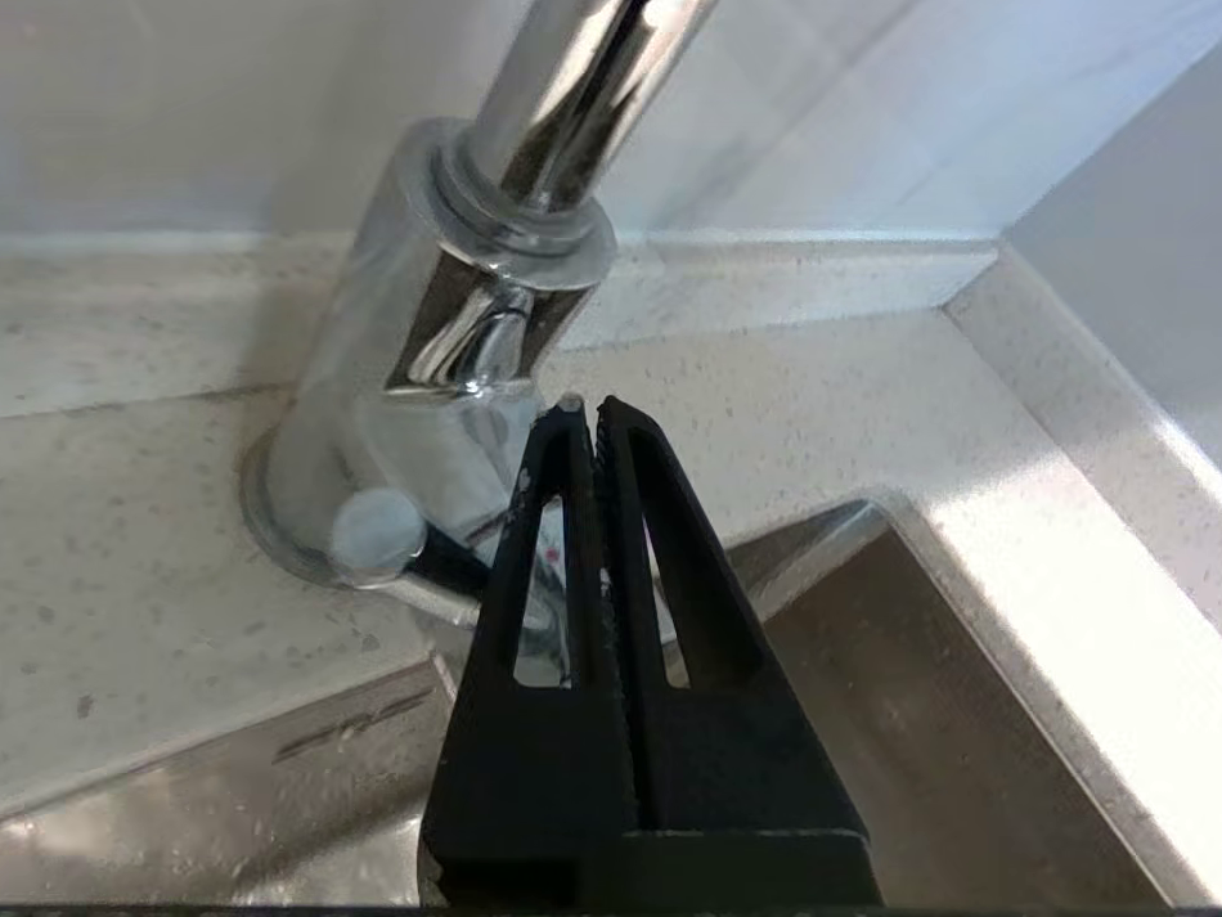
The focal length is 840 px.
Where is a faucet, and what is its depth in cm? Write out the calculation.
Position in the image: (383, 464)
Edge pixels: (361, 227), (578, 311)
Size in pixels = sqrt((578 - 361)^2 + (311 - 227)^2) = 233 px
Physical size ≈ 4.9 cm
Distance from the camera = focal length * physical size / size in pixels = 840 * 4.9 / 233 = 17.7 cm
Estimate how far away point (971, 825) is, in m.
0.37
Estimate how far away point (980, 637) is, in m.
0.37
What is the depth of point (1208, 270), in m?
0.42
